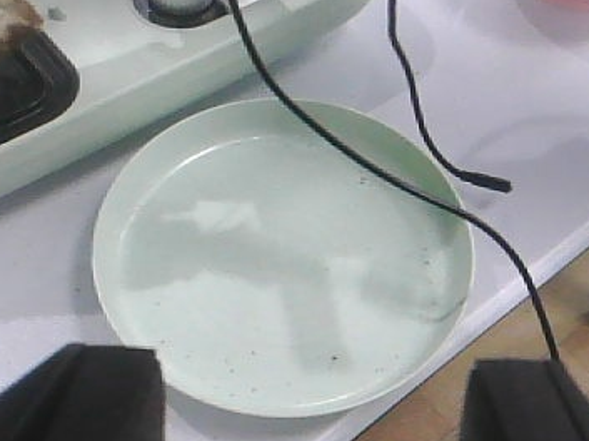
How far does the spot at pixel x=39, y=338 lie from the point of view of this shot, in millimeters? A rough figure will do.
approx. 389 millimeters
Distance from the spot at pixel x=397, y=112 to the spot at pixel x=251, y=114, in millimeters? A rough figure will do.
approx. 91 millimeters
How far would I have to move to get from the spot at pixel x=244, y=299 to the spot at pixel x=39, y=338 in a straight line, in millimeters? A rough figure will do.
approx. 97 millimeters
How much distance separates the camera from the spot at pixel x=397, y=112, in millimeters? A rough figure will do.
approx. 484 millimeters
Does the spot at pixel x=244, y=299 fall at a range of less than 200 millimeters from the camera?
no
